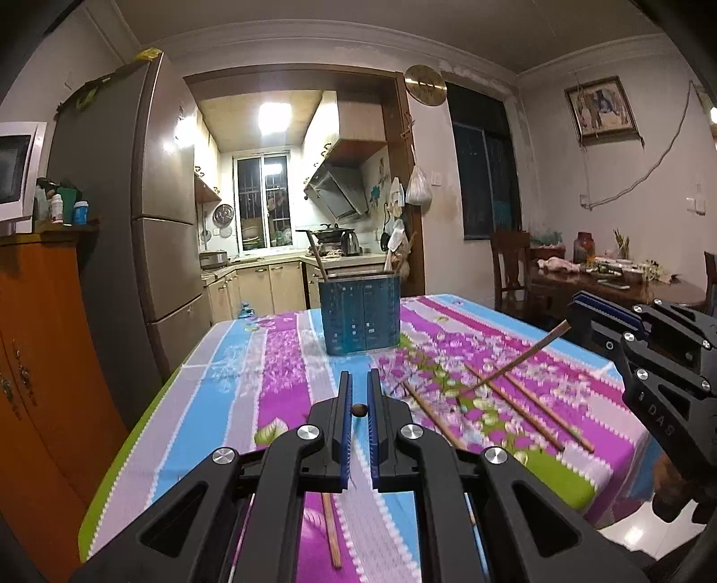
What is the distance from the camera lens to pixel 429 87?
4.849 feet

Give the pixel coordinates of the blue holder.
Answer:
(360, 314)

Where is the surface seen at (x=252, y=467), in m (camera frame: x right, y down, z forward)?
(-0.032, 0.049, 0.068)

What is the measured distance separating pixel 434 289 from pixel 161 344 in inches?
62.84

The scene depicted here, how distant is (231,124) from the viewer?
224.8 centimetres

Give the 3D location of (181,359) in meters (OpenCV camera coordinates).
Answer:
(-0.664, 0.205, 0.875)

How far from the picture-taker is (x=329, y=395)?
378 mm

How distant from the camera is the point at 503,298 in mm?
1974

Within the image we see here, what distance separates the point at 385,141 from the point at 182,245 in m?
1.57

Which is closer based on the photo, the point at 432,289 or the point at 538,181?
the point at 432,289

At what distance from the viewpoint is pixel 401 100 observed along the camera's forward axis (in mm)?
1470

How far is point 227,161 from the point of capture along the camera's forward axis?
10.065 ft

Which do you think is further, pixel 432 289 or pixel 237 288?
pixel 237 288

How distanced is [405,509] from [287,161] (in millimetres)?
3999

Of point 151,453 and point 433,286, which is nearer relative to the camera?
point 151,453

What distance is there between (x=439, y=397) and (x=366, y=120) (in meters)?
2.02

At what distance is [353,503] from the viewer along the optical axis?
19.8 centimetres

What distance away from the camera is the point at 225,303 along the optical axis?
6.718 feet
